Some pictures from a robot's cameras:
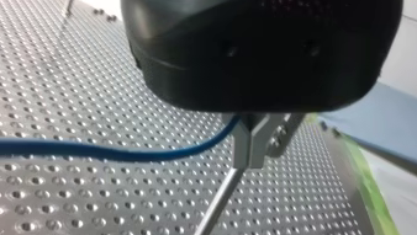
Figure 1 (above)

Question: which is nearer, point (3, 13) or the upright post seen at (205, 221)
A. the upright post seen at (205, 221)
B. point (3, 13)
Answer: A.

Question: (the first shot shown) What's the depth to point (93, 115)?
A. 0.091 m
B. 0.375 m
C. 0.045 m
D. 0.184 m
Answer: B.

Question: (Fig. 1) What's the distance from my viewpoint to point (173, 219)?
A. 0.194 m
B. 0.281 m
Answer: B.

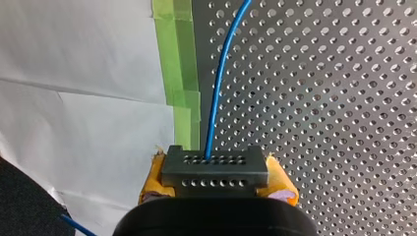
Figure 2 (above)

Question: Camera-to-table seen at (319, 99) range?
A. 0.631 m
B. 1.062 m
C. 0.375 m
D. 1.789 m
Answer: C.

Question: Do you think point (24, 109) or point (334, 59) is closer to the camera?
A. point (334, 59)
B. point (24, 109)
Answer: A.

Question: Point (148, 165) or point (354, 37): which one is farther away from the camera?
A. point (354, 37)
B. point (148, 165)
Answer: B.

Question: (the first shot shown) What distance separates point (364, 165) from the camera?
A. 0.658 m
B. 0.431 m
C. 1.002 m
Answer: A.

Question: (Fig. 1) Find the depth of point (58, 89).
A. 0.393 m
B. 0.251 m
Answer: A.

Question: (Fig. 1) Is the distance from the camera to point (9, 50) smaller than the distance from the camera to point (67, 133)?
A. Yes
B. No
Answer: B.

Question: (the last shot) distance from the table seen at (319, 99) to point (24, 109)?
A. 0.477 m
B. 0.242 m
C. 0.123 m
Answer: A.

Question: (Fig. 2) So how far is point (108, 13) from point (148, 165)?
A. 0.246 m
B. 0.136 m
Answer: A.

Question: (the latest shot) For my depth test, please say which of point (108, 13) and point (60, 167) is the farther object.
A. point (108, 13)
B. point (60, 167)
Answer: B.

